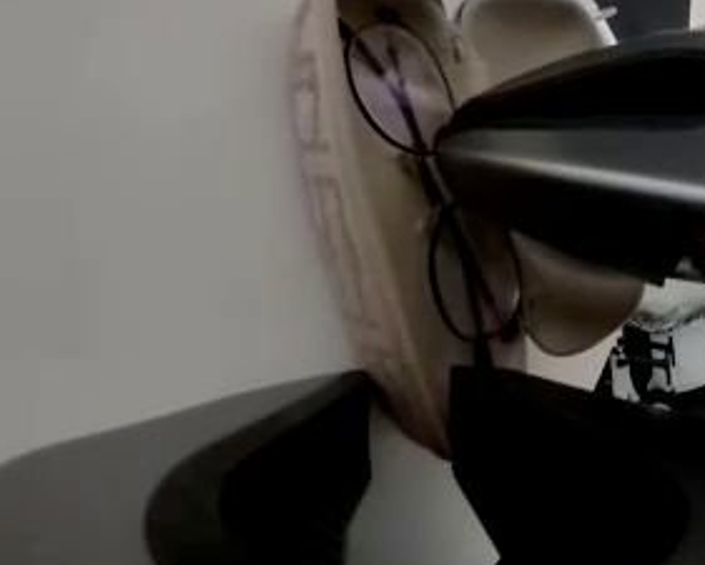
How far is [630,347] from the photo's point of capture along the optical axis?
268.6 centimetres

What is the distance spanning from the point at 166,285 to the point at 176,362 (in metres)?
0.02

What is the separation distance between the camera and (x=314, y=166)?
99 mm

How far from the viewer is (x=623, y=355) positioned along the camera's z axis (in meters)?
2.74

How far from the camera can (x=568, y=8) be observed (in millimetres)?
118

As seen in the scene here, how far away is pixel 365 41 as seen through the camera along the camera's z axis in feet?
0.37

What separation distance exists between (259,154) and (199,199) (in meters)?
0.02

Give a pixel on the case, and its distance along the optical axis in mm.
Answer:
[360, 232], 96 mm

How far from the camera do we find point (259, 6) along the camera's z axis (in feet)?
0.32

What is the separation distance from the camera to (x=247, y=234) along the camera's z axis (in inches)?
3.84

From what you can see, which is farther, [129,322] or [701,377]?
[701,377]

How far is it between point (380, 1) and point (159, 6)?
0.07m

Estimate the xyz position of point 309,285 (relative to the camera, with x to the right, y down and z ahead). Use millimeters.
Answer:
(-12, 1, 110)

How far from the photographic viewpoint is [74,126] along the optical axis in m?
0.07

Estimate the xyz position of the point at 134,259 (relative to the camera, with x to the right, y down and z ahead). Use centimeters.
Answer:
(-4.7, -0.3, 7.9)

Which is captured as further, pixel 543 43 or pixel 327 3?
pixel 543 43

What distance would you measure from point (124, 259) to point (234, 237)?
2.7 centimetres

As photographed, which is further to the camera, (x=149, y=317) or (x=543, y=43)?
(x=543, y=43)
